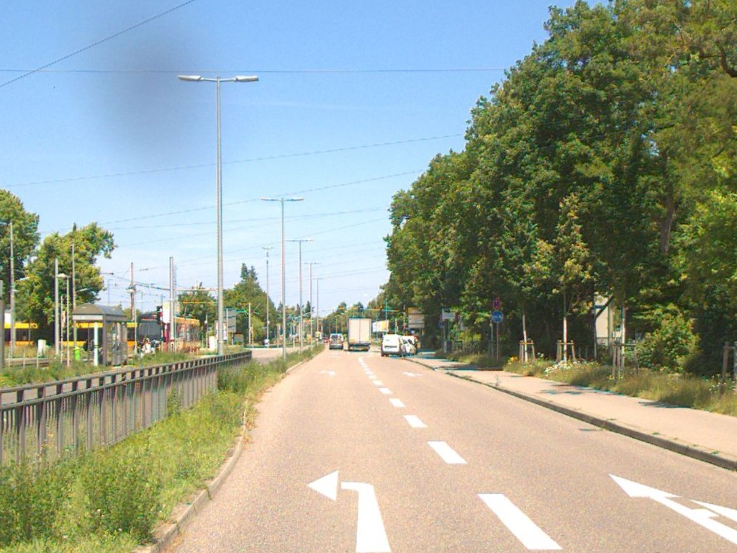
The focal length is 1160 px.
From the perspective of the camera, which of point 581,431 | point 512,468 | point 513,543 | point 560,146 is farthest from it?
point 560,146

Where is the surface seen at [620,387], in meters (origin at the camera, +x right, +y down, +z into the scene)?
(6.65, 2.80, 30.57)

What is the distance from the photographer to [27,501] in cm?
752

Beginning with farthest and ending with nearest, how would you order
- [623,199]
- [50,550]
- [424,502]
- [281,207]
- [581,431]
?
[281,207] → [623,199] → [581,431] → [424,502] → [50,550]

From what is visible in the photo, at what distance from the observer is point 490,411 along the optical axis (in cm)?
2495

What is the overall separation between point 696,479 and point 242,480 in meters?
5.07

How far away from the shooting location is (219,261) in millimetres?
33792

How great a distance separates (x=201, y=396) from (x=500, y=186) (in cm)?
3491

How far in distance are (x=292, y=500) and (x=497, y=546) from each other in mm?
2936

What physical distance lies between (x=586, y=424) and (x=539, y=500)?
35.7 feet

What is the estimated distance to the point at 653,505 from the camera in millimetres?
10877

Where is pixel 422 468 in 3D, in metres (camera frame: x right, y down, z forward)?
(0.65, 2.19, 13.88)

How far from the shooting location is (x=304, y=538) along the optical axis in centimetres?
888

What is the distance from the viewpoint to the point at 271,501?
11.0 m

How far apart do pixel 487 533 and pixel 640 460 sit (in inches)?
251

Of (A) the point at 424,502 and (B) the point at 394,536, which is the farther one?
(A) the point at 424,502

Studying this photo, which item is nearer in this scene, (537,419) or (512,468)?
(512,468)

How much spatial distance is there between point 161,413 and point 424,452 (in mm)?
4647

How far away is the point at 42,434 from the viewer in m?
10.8

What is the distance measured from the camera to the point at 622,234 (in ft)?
109

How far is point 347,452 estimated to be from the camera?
1569 cm

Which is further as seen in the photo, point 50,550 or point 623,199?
point 623,199

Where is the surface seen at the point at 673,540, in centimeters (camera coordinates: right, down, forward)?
(237, 196, 898)
